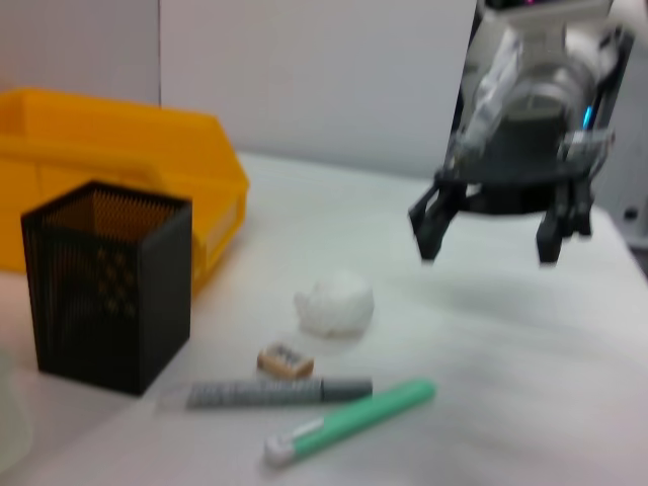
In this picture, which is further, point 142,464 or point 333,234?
point 333,234

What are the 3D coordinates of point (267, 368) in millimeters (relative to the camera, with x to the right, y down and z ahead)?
(-33, 81, 407)

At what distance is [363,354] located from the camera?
444 millimetres

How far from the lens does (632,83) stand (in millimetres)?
1979

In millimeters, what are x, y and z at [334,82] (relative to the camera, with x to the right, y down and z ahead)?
(23, -217, 823)

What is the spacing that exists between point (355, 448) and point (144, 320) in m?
0.144

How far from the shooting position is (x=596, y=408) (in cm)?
41.4

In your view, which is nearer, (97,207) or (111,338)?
(111,338)

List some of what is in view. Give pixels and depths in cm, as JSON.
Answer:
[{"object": "paper ball", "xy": [334, 303], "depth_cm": 45.6}]

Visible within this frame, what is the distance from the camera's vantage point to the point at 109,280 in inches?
13.73

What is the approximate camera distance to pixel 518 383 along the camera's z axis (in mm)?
431

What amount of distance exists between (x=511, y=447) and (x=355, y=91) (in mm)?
561

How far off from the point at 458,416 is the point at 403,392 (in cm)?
3.7

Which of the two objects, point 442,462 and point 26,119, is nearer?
point 442,462

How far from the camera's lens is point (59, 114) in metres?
0.561

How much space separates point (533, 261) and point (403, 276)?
0.483 feet

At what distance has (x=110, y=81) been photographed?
72.5 centimetres

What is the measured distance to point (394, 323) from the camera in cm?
48.7
